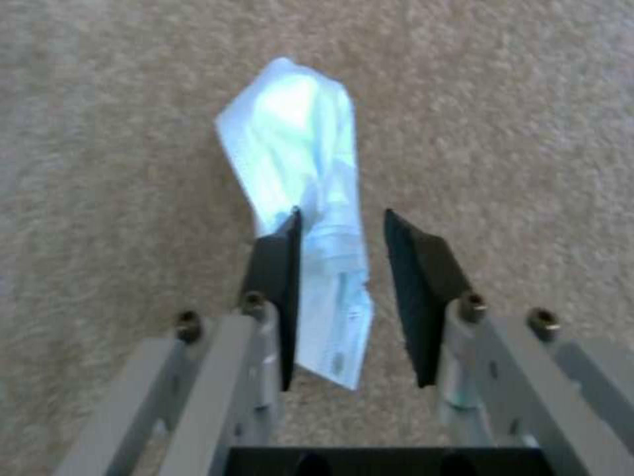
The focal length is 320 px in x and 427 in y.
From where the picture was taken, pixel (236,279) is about 16 centimetres away.
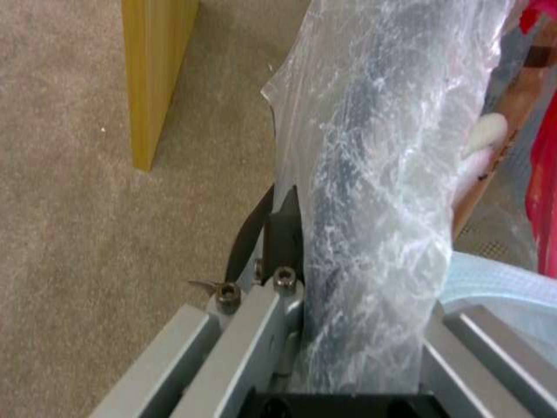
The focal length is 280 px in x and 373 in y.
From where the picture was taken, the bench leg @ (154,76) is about 35 centimetres away.
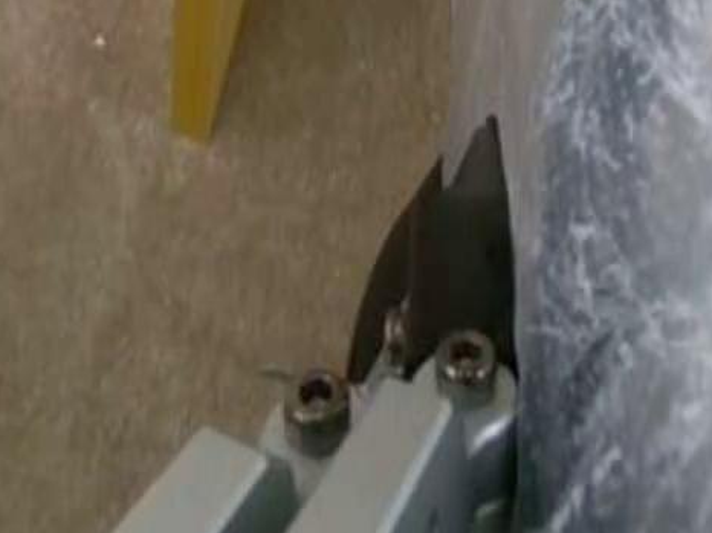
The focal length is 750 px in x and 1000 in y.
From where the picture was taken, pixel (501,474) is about 10 centimetres away.
